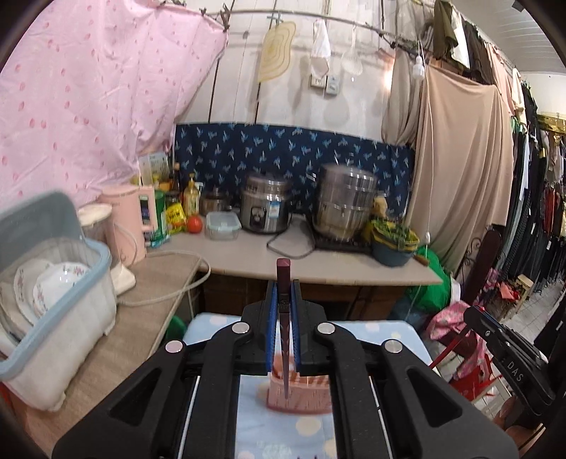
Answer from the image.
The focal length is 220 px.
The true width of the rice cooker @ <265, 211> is 228 mm.
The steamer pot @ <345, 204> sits 891 mm from the camera.
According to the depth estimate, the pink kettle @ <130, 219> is 559 mm from the camera.
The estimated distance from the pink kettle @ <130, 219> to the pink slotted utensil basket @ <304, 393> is 656 mm.
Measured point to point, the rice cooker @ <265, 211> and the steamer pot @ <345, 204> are 349 mm apart.
